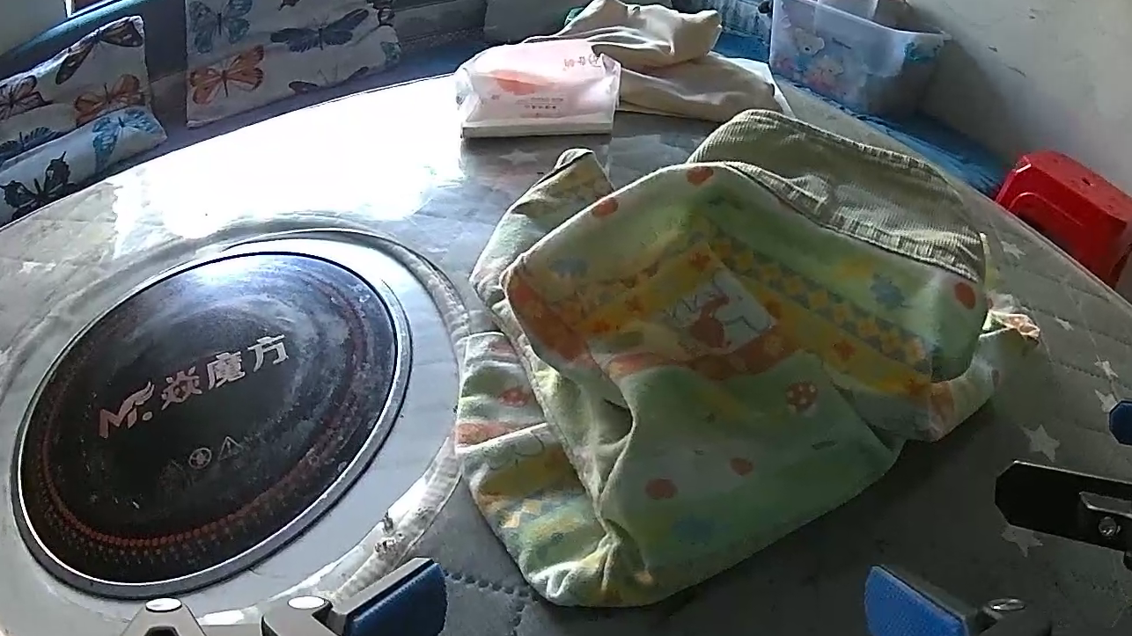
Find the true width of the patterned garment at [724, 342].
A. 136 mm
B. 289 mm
A. 136 mm
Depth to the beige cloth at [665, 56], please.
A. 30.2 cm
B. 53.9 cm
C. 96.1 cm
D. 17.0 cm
B. 53.9 cm
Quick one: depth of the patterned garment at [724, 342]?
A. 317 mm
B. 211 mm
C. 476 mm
B. 211 mm
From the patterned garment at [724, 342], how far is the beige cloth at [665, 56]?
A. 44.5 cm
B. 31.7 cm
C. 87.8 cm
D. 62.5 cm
A. 44.5 cm
